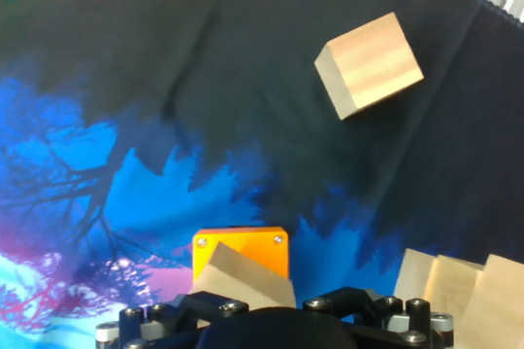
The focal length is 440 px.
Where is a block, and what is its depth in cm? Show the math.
Location: (365, 62)
Opposite edges: (324, 85), (408, 46)
Span in the image = √((408 − 324)² + (85 − 46)²) = 93 px
True span ≈ 8.0 cm
Distance from the camera = focal length × true span ÷ span in the image = 440 × 8.0 ÷ 93 = 37.8 cm
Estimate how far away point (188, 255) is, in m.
0.392
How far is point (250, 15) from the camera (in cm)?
40.3
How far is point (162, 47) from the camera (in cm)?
39.4
